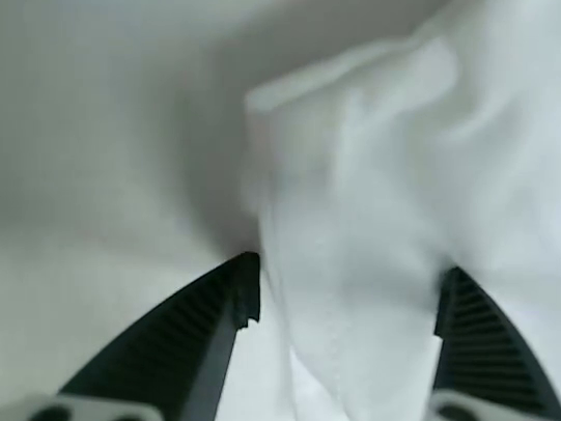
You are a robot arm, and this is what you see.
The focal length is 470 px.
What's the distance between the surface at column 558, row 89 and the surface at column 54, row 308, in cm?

14.1 cm

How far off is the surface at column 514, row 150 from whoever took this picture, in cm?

11.4 cm

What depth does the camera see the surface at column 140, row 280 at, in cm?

12.5 cm

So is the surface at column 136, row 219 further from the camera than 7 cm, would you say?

yes

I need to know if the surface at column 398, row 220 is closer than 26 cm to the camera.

yes

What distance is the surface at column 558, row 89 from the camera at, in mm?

107 mm

